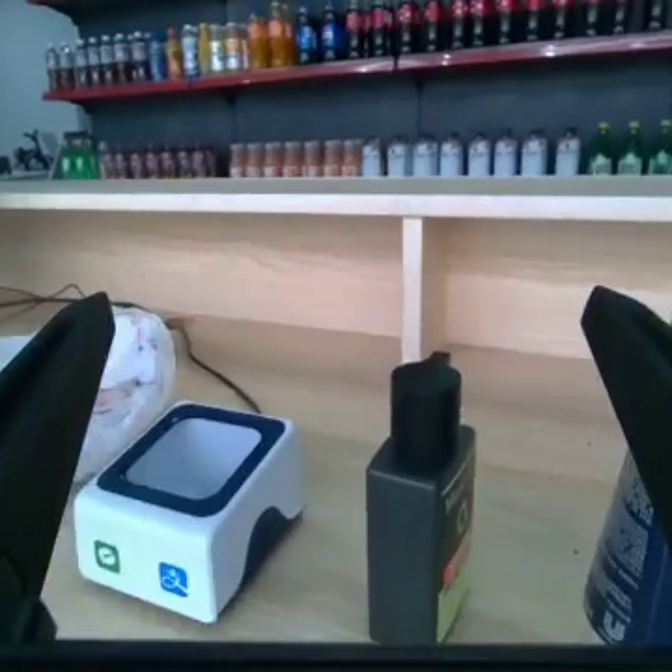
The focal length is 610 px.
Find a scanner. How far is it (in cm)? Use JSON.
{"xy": [189, 508], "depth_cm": 31.8}
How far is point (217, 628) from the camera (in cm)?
31.9
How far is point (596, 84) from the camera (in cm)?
178.3
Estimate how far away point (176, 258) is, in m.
0.769
